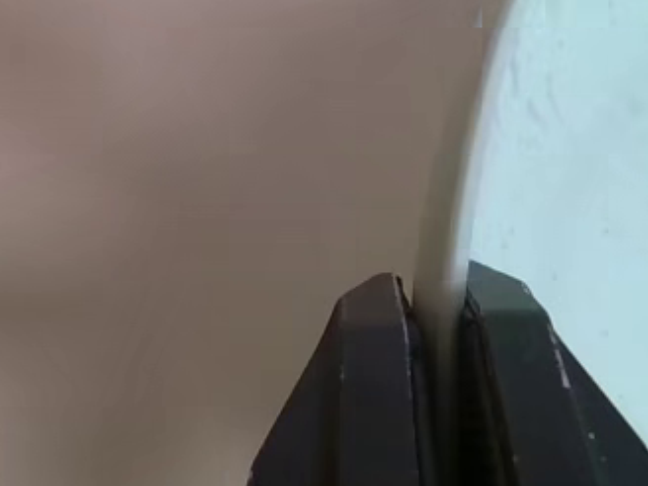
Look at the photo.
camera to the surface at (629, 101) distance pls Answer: Approximately 13.2cm
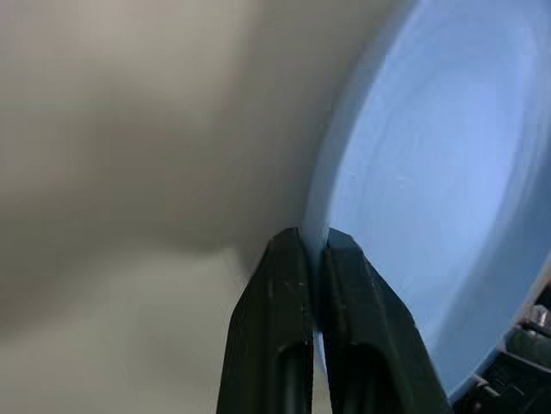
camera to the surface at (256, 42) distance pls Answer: Approximately 8.4cm
